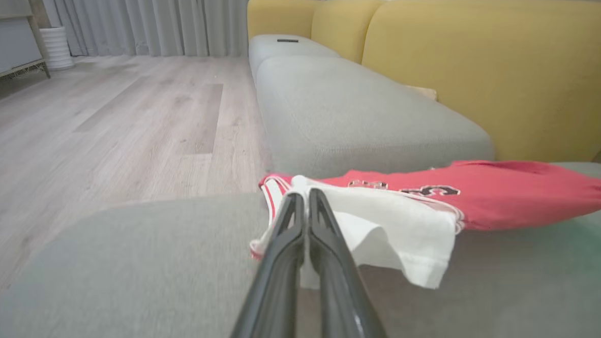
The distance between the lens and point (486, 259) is 246 mm.
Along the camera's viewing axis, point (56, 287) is 220 mm out.
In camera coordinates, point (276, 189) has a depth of 236 mm.
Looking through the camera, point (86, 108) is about 1545 mm away.
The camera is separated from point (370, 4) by 1461 mm.
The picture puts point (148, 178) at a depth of 971 mm.
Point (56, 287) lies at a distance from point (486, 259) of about 421 mm.
